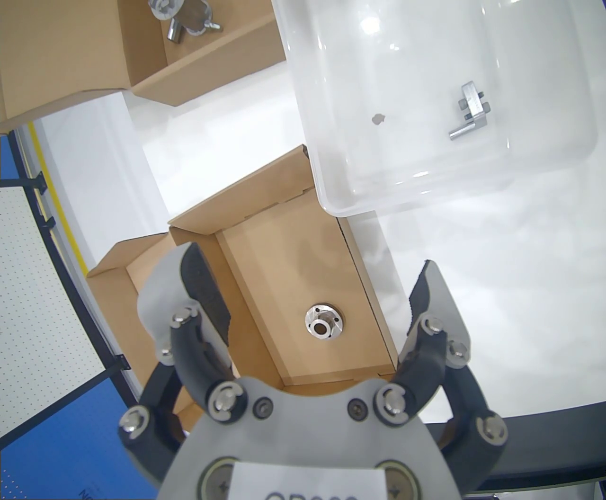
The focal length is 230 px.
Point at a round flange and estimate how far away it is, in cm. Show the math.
Pixel: (323, 324)
Opposite edges: (319, 303), (328, 338)
Apparent span = sqrt((328 - 319)**2 + (338 - 303)**2) = 36 px
Physical span ~ 4.8 cm
Distance = focal length * physical span / apparent span = 230 * 4.8 / 36 = 30.7 cm
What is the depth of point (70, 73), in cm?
25.6
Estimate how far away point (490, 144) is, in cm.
21.9
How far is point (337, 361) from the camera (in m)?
0.33
